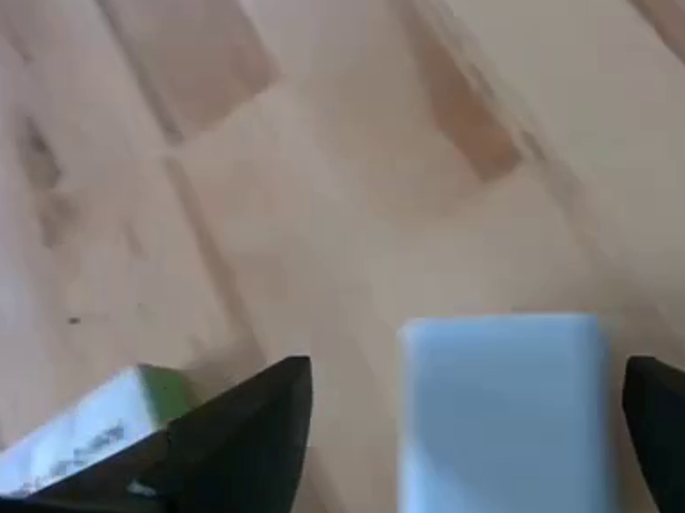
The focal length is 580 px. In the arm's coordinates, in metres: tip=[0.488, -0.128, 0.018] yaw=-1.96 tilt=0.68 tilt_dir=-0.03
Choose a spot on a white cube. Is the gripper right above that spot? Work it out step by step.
White cube: pixel (501, 434)
Going straight down, the gripper lands at: (482, 387)
Offset right in the picture ≈ 0.004 m
Offset up in the picture ≈ -0.009 m
Picture right, in the arm's axes = (cos(yaw), sin(yaw)) = (cos(-1.96), sin(-1.96)) = (-0.379, -0.925)
Picture up, in the arm's axes = (-sin(yaw), cos(yaw)) = (0.925, -0.379)
Move = offset right * picture right + offset up * picture up = 0.004 * (-0.379, -0.925) + (-0.009) * (0.925, -0.379) = (-0.010, 0.000) m
Target = tip + move = (0.488, -0.128) + (-0.010, 0.000) = (0.478, -0.128) m
Length of the move = sqrt((-0.010)^2 + 0.000^2) = 0.010 m
Lined up (within 0.02 m)? 0.010 < 0.02, so yes
